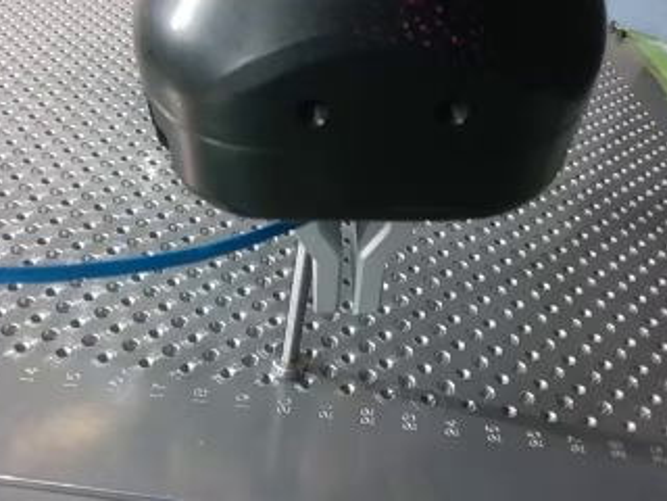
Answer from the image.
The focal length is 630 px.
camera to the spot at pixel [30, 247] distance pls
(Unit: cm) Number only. 35.6
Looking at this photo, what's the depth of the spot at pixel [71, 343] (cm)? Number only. 30.6
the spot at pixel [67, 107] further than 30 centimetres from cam Yes.
